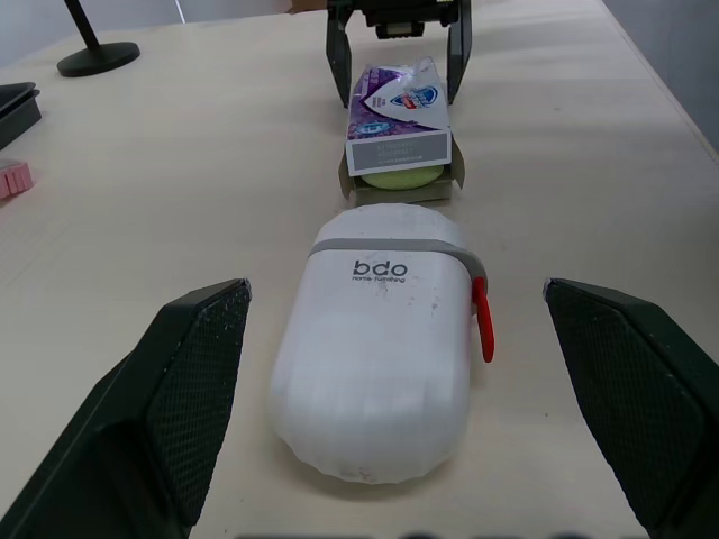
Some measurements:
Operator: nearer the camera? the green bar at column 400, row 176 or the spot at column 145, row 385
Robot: The spot at column 145, row 385, it seems.
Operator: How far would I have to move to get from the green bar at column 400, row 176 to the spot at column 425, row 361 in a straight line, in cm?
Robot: Best guess: 13.3 cm.
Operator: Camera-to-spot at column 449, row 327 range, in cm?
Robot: I'd estimate 14.1 cm.
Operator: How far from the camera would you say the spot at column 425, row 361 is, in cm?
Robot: It's 13.0 cm away.
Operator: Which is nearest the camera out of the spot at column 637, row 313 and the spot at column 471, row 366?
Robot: I'd say the spot at column 637, row 313.
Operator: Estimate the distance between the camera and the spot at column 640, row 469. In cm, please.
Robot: It's roughly 7.0 cm from the lens.
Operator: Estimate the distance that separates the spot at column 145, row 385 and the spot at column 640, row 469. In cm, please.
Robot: The distance is about 7.7 cm.
